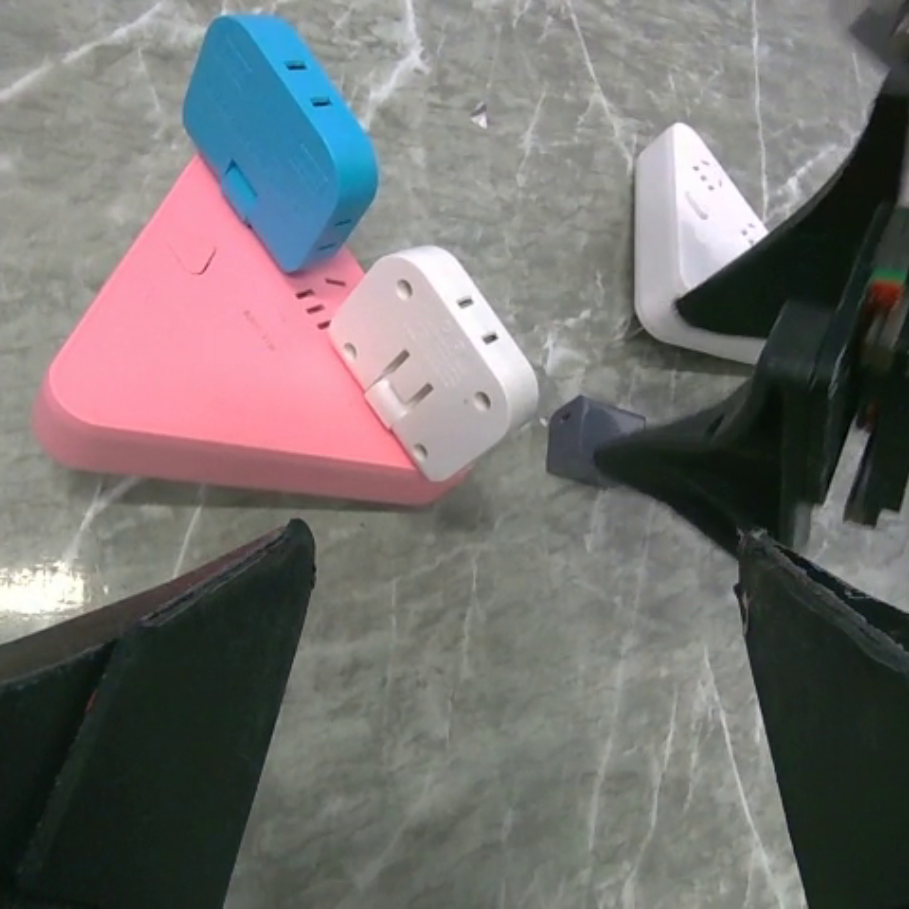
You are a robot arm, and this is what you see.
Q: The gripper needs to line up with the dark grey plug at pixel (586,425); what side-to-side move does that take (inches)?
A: 0.7 inches right
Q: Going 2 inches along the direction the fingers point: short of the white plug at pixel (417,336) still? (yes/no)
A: yes
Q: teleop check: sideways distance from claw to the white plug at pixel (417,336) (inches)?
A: 1.4 inches left
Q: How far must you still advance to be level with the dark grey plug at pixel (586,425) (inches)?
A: 4.9 inches
